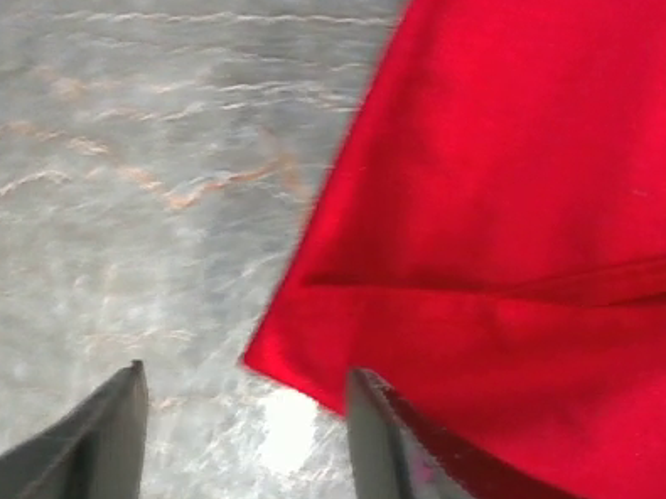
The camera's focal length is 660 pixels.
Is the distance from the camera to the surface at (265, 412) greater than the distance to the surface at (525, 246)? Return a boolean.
True
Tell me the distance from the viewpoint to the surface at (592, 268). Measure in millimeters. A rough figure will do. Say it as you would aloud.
One hundred fifty-five millimetres.
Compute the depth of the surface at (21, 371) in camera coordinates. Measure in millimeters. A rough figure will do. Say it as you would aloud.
Two hundred nineteen millimetres.
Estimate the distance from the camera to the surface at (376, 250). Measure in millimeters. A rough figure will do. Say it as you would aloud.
One hundred sixty-nine millimetres.
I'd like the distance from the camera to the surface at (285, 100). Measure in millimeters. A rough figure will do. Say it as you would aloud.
One hundred eighty millimetres.
